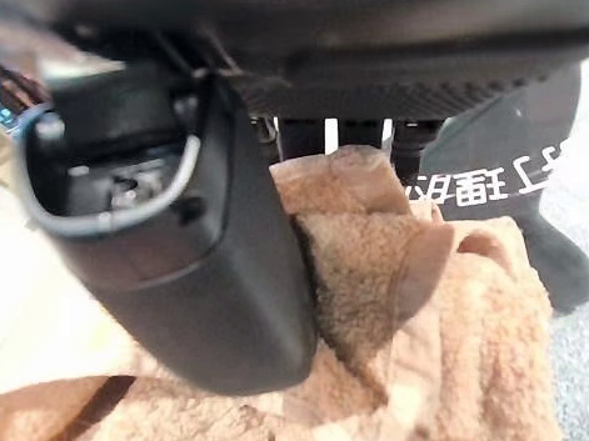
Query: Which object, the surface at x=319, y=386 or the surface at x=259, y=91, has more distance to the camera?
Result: The surface at x=319, y=386.
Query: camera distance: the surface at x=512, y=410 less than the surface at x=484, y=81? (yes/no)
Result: No.
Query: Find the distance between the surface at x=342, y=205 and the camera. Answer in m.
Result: 0.101 m.
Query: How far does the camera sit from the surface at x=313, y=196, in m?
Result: 0.103 m.
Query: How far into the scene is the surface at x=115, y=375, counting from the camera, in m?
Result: 0.096 m.
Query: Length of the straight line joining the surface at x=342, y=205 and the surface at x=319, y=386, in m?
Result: 0.045 m.
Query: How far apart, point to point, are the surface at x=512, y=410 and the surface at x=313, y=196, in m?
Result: 0.069 m.
